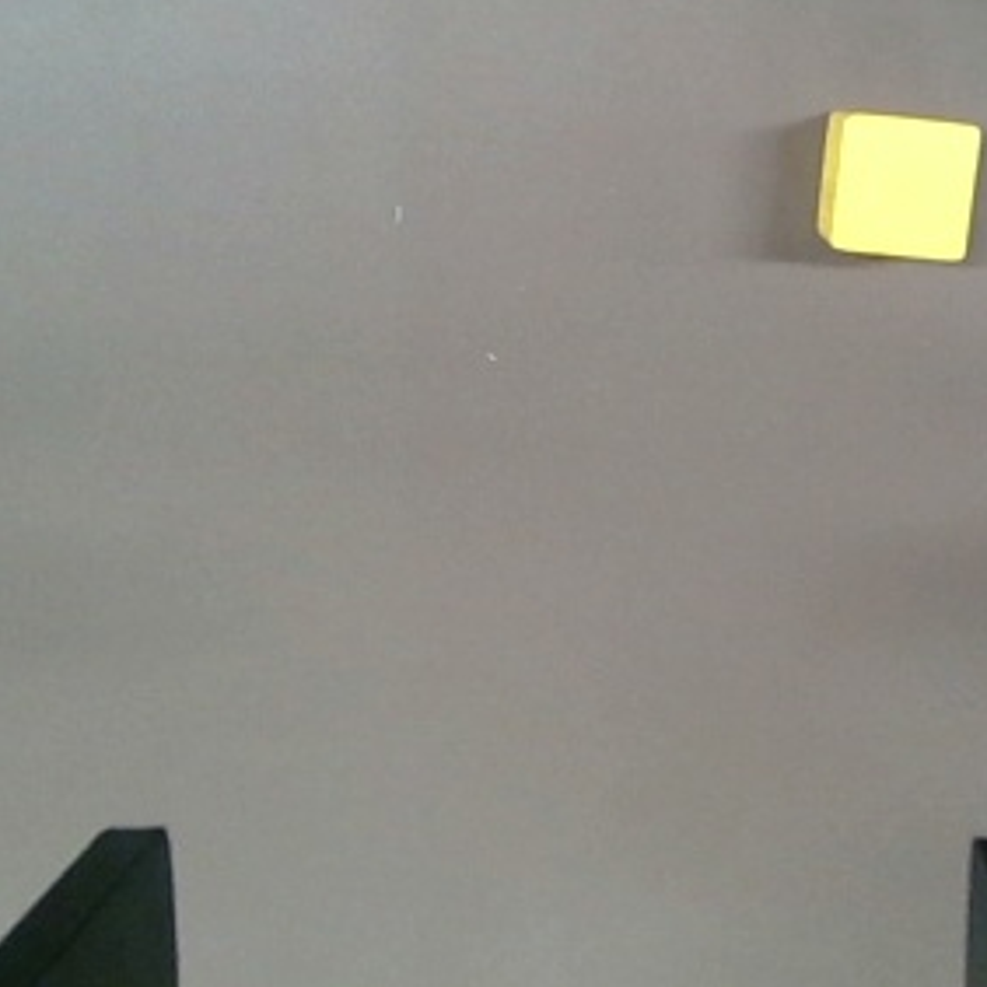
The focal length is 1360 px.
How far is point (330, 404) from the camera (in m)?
0.556
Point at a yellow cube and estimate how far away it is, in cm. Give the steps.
Pixel: (894, 173)
Endpoints: (825, 179), (971, 193)
Span in pixels = √((971 − 825)² + (193 − 179)²) = 147 px
Real span ≈ 5.3 cm
Distance from the camera = focal length × real span / span in pixels = 1360 × 5.3 / 147 = 49.0 cm
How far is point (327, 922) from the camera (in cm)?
60.6
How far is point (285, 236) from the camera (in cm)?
54.1
